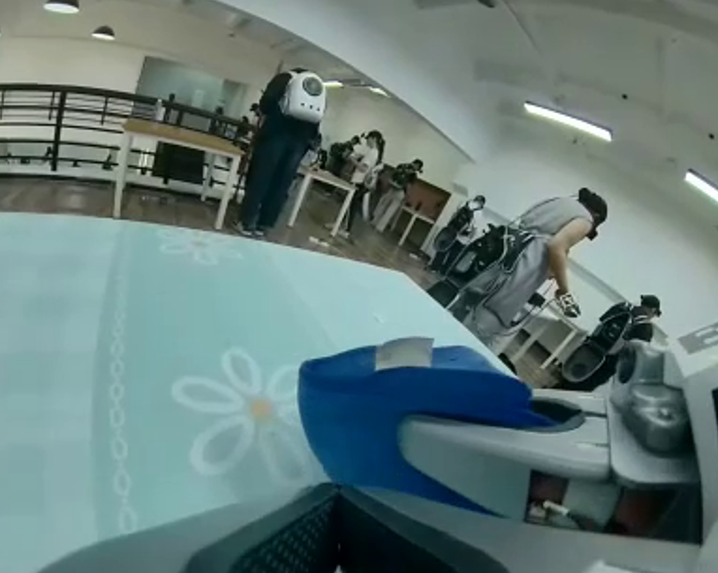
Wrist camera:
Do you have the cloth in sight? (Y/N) Y
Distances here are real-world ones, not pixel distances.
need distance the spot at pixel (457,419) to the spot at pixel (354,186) 4.10 m
